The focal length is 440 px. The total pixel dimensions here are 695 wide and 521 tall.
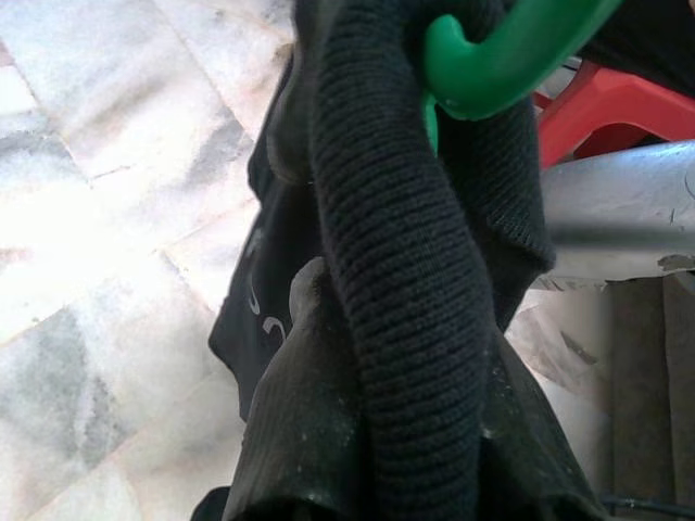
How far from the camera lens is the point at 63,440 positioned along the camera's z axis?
66.1cm

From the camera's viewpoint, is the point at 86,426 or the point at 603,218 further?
the point at 86,426

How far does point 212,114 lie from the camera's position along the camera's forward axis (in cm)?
90.5

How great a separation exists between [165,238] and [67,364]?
0.259 meters

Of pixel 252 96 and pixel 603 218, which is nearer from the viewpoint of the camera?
pixel 603 218

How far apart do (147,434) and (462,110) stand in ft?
2.533

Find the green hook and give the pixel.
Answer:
[510, 54]

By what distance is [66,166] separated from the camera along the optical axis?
796 millimetres

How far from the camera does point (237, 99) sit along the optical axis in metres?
0.931

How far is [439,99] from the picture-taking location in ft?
0.206

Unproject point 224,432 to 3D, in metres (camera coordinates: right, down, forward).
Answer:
(-0.200, 0.280, 0.718)

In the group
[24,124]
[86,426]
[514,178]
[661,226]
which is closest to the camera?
[514,178]

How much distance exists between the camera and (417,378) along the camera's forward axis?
0.053 m

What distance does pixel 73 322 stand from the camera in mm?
713

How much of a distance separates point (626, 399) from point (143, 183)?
1070mm

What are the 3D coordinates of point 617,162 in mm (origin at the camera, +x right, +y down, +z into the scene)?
(173, -65, 273)

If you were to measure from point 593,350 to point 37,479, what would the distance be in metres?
1.047

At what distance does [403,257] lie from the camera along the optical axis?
0.180 ft
